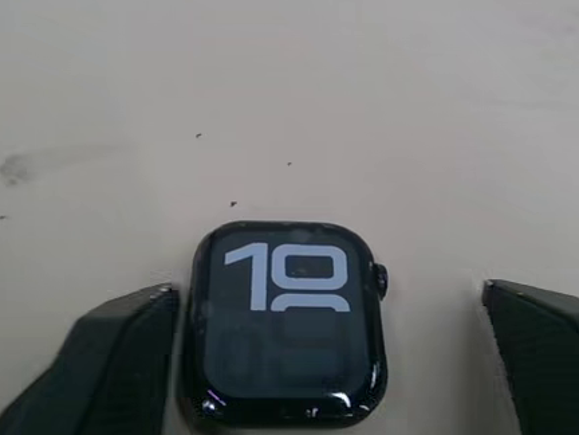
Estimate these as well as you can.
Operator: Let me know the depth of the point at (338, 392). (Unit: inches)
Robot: Around 3.6 inches.
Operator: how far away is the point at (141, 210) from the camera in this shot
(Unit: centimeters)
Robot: About 13.0 centimeters.
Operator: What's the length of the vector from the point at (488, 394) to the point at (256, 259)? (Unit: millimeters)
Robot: approx 54 millimeters
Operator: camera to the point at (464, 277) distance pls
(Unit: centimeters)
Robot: 12.2 centimeters, roughly.
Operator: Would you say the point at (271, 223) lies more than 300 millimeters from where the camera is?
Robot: No
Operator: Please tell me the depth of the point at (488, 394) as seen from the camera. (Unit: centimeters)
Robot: About 10.5 centimeters.
